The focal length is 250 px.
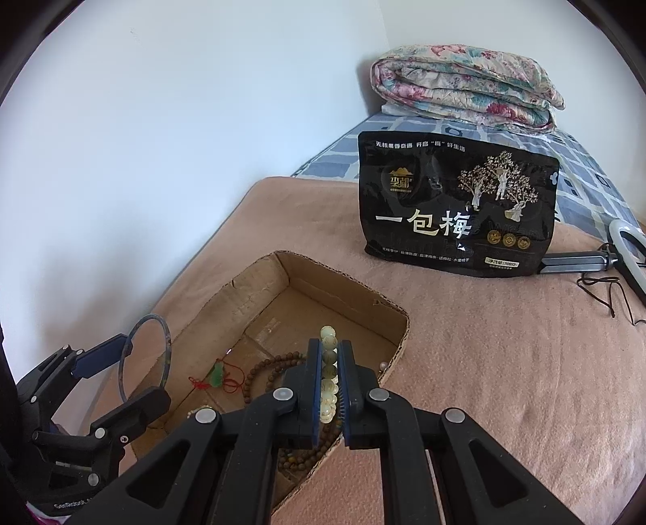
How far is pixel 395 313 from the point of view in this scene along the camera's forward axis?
0.19 m

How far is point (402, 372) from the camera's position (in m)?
0.21

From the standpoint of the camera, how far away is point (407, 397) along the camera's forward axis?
197mm

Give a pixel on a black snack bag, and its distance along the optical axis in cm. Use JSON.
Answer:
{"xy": [456, 210], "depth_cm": 23.7}

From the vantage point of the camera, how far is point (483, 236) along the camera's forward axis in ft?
0.77

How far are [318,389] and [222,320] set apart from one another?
0.20 m

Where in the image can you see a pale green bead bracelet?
(328, 335)

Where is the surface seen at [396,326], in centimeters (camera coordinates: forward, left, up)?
(20.4, -6.1, -3.9)

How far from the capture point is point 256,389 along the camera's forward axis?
22.6 cm

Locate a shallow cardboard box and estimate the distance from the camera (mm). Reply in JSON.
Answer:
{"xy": [263, 275], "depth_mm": 268}

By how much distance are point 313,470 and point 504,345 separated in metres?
0.21

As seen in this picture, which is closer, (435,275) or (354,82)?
(435,275)

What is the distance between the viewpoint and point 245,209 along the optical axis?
44.8 cm

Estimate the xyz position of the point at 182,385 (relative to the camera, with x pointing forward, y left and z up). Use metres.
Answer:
(0.223, 0.157, -0.115)

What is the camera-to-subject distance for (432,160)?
0.22 meters

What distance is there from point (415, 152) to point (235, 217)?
13.44 inches

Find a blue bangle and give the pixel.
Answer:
[164, 343]

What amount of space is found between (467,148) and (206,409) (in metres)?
0.28

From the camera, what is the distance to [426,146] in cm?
21.6

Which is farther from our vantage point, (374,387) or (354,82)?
(354,82)
